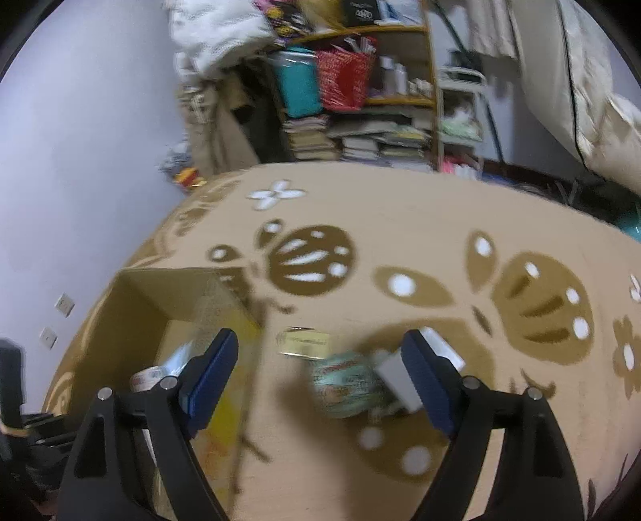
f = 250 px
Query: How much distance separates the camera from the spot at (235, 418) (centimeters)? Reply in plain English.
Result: The camera sees the spot at (235, 418) at a depth of 18.4 cm.
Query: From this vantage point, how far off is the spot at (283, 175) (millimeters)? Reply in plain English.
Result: The camera is separated from the spot at (283, 175) by 478 mm.
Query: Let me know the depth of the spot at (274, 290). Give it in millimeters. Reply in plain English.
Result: In this image, the depth of the spot at (274, 290) is roughly 289 mm.
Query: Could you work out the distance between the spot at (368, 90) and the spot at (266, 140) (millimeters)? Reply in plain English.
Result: Taking depth into account, the spot at (368, 90) and the spot at (266, 140) are 578 mm apart.
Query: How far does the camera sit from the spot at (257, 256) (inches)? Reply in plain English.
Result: The depth of the spot at (257, 256) is 12.9 in.
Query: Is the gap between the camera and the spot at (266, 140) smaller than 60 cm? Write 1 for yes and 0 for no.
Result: 0
